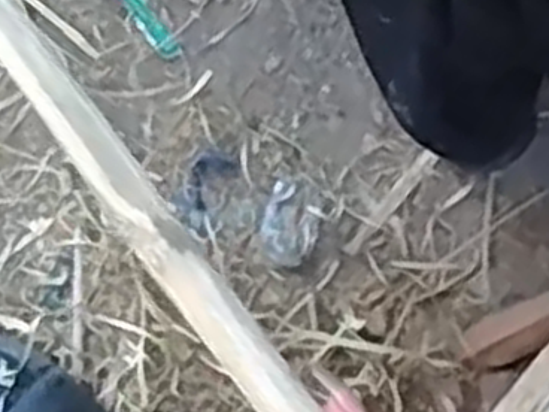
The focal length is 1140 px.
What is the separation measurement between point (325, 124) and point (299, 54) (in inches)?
2.37

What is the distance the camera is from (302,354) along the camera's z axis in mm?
843

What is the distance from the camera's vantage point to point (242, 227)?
860 millimetres

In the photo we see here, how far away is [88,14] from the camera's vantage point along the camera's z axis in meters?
0.88

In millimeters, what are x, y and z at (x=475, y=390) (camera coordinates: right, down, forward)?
(145, 133, 839)

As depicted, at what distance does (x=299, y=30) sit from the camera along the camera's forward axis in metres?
0.89

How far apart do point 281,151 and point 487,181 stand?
156mm

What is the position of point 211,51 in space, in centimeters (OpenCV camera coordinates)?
(-5.0, -12.1, 88.5)

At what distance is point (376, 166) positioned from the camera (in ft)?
2.85

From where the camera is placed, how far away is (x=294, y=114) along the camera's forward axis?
88.0cm

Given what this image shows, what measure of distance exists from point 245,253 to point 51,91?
0.44 m

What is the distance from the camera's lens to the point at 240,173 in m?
0.87

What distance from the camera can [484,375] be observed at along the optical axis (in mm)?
835

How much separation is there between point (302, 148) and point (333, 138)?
2.5 cm

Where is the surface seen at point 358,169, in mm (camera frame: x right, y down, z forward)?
(64, -28, 870)

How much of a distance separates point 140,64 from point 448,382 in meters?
0.33

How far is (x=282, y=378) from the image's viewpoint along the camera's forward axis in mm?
404
